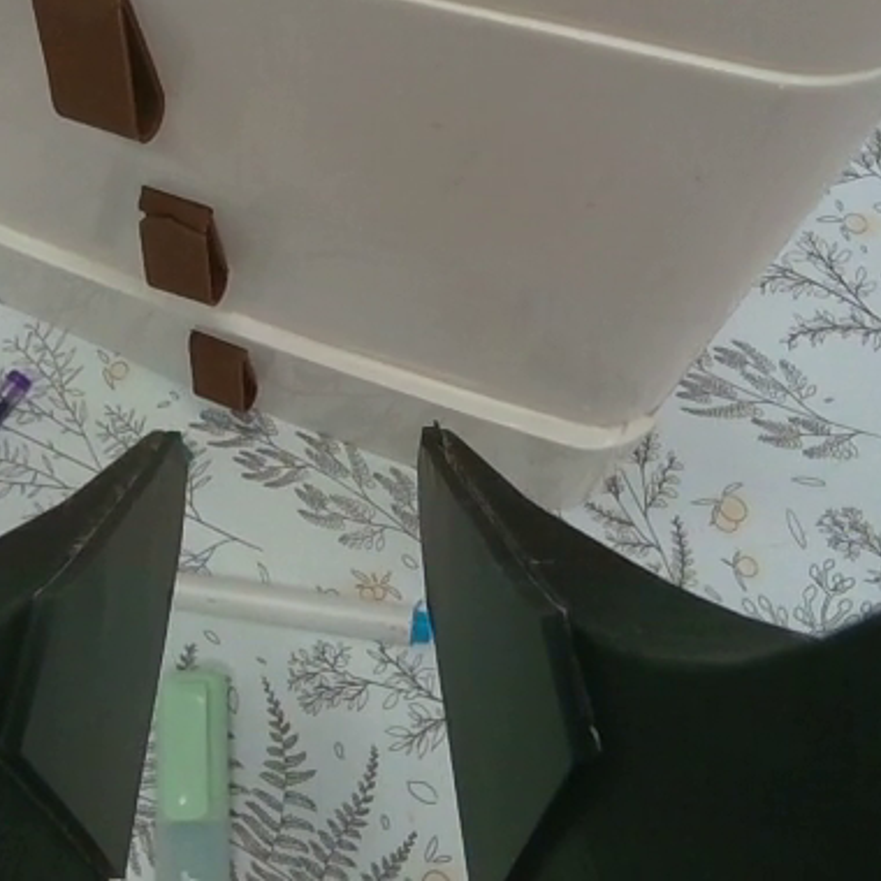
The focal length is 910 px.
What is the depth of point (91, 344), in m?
0.373
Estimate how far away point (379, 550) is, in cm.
32.8
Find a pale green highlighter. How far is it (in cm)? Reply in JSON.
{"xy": [195, 696], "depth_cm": 30.8}
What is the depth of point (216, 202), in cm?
22.8
